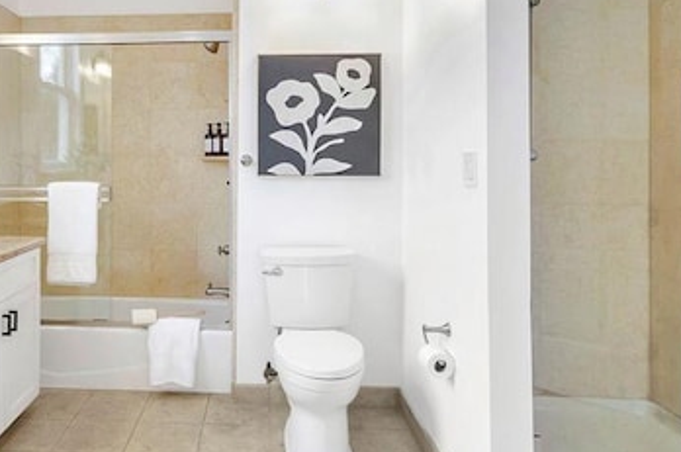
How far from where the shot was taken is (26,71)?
2541 millimetres

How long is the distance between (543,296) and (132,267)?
2.26 m

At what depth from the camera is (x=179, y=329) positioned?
2514 millimetres

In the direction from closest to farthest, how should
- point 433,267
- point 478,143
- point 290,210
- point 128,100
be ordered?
point 478,143, point 433,267, point 290,210, point 128,100

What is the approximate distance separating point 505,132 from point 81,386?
232cm

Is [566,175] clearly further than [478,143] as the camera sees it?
Yes

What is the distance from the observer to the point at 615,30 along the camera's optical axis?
2414 millimetres

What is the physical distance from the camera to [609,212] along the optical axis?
8.23 feet

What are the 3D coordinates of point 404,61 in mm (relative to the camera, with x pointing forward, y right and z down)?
(2511, 282, -804)

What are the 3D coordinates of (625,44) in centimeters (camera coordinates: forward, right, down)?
(244, 119, -80)

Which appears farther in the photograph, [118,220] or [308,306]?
[118,220]

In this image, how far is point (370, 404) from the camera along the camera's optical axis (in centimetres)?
267

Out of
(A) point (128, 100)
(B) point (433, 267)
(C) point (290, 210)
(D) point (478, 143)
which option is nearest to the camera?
(D) point (478, 143)

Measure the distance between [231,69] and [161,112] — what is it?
852 millimetres

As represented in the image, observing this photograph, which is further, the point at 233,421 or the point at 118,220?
the point at 118,220

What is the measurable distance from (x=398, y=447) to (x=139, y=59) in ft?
8.22

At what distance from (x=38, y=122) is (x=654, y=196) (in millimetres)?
3076

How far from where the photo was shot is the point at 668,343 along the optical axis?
253cm

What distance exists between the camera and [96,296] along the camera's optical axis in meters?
2.79

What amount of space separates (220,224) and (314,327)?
112 centimetres

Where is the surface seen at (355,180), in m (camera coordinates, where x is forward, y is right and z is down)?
(2.58, 0.05, -0.23)

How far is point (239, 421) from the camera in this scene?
94.2 inches

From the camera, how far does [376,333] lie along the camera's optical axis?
2.66m
